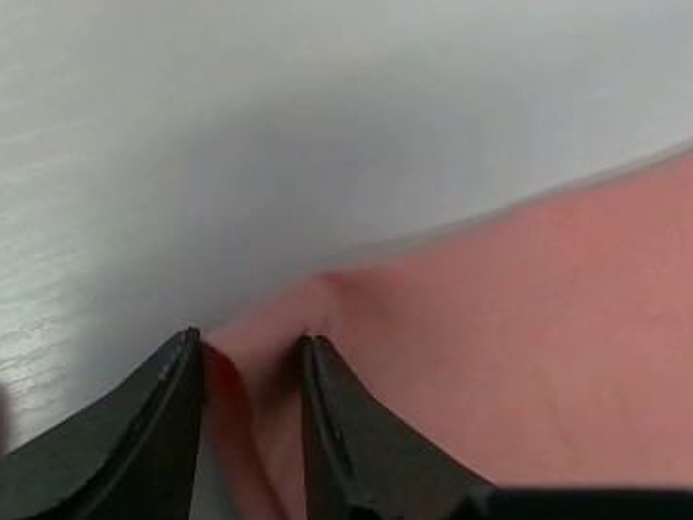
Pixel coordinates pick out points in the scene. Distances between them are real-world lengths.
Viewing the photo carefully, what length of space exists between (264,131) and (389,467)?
9.2 centimetres

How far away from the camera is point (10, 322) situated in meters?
0.145

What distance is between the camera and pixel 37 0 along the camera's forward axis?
14.8cm

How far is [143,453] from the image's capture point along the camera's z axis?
3.47 inches

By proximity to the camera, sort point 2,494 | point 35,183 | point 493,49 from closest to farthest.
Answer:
point 2,494, point 35,183, point 493,49

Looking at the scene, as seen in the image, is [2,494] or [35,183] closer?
[2,494]

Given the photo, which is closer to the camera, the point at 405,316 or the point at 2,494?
the point at 2,494

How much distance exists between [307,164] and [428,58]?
0.116 ft

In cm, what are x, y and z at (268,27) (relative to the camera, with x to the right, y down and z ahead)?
(-1.7, -4.9, 15.8)

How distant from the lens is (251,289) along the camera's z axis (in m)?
0.155

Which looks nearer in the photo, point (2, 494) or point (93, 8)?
point (2, 494)

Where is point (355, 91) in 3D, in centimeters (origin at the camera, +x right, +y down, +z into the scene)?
(0.2, -3.6, 16.1)

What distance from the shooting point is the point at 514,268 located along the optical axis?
0.542ft

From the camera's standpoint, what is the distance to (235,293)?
0.155m

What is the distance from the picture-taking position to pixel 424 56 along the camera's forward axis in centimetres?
16.5

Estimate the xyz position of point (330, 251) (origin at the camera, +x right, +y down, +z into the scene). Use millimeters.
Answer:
(-4, -2, 159)

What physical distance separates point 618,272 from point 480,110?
0.047 m

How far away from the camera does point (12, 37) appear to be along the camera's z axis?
14.6 cm

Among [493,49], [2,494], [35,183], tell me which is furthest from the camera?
[493,49]

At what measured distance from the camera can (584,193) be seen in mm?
171

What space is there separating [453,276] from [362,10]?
6.0 cm

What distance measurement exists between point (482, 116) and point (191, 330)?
7.7 centimetres

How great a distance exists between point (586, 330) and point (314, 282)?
0.060m
